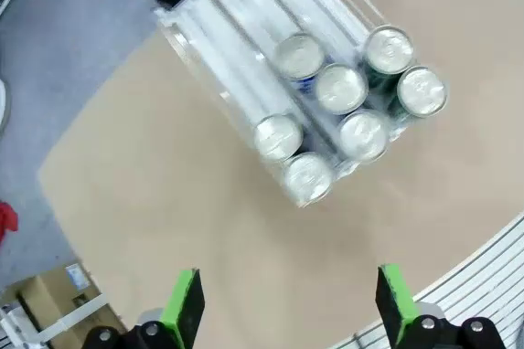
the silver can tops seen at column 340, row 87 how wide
4.9 centimeters.
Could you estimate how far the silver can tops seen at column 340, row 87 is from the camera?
31.4 centimeters.
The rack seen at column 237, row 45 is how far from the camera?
46.5 centimeters.
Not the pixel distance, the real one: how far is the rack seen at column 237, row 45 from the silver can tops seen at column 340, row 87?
22.5 centimeters.
